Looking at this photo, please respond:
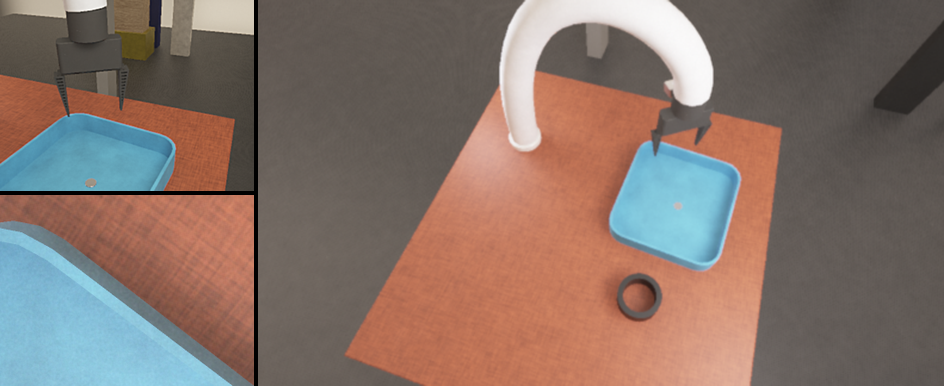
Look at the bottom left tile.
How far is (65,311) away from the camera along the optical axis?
0.217 m

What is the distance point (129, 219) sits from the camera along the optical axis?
0.211 metres

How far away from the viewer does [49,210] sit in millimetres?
207

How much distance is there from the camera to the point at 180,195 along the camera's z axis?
210 mm

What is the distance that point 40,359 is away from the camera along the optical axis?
22.3cm

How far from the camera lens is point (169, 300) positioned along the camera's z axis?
0.223 m

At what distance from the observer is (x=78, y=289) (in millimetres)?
215

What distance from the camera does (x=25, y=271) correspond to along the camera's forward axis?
211mm
